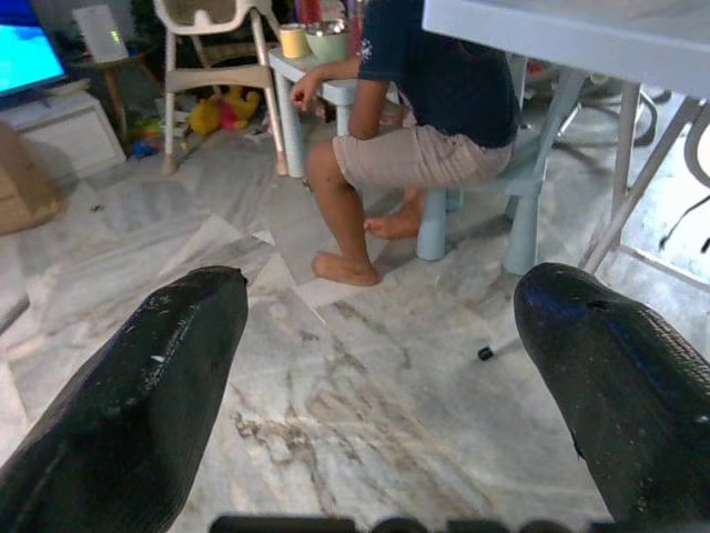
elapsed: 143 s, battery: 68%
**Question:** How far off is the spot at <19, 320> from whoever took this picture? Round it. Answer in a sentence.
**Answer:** The spot at <19, 320> lies at roughly 50 inches from the camera.

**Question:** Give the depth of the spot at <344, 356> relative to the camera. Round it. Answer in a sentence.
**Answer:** From the viewpoint of this photo, the spot at <344, 356> is 42 inches away.

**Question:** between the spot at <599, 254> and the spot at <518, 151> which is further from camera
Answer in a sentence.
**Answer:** Measured from the camera, the farther of the spot at <599, 254> and the spot at <518, 151> is the spot at <518, 151>.

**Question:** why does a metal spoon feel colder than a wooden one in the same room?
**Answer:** Metal conducts heat away from your hand faster than wood does.

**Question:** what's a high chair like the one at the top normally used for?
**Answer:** Seating a small child at mealtimes

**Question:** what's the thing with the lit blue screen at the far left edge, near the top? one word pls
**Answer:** Television

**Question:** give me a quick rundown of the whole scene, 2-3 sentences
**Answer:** A barefoot person in a dark shirt and light shorts is sitting on a low seat in a room with a marble-look floor. Around them are a table, a high chair, a lit screen and some toys on the floor. Two dark gripper fingers stick into the view from the lower left and right.

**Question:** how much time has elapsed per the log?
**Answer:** 143 s

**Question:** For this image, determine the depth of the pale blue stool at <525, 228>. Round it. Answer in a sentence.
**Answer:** The distance between the lens and the pale blue stool at <525, 228> is 45 inches.

